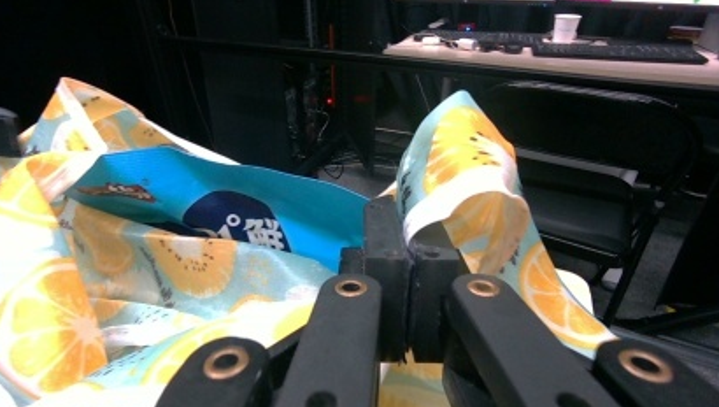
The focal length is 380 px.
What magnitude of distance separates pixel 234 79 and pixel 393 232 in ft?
5.30

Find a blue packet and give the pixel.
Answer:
(246, 211)

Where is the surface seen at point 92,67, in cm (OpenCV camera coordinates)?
(-94.7, -48.1, 134.6)

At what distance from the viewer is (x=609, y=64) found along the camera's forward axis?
1024mm

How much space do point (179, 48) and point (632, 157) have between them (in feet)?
4.73

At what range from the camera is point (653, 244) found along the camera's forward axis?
5.060 ft

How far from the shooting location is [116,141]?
7.48 inches

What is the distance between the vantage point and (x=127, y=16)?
51.98 inches

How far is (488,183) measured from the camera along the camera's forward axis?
0.09 m

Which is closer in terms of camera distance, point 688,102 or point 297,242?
point 297,242

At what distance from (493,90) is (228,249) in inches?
29.61

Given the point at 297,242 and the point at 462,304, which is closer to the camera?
the point at 462,304

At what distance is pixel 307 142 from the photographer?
6.691 feet

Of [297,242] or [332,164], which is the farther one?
[332,164]

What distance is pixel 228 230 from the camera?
0.18 m

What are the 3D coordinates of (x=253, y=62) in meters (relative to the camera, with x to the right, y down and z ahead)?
(-0.422, -0.561, 1.514)

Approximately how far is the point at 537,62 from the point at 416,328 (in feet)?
3.86

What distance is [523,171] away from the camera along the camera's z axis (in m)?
1.14
